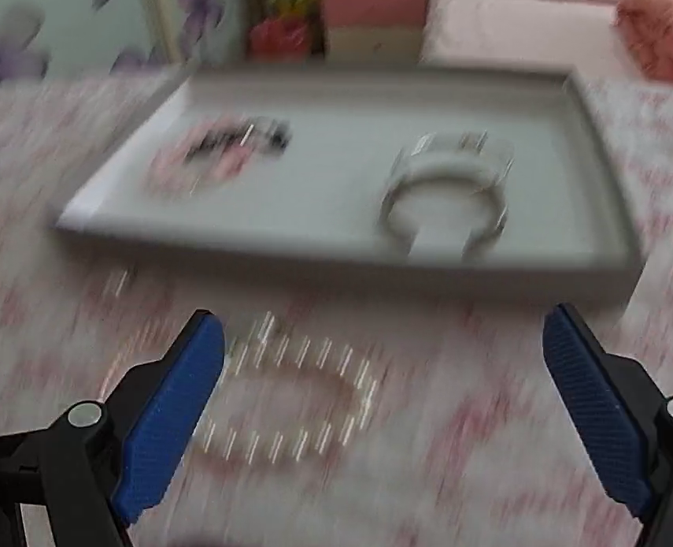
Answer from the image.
**How far does pixel 552,475 lie from the point of view of this shot?
A) 0.159 m
B) 0.079 m**
A

**What is the distance between the camera and pixel 297,336?
A) 0.117 m
B) 0.221 m
C) 0.421 m**
B

**Where along the depth axis is pixel 515,8, counting from the camera?
A) 1.330 m
B) 0.785 m**
A

**Tell me the distance from the viewpoint to pixel 555,413.
A) 0.176 m
B) 0.324 m
C) 0.096 m**
A

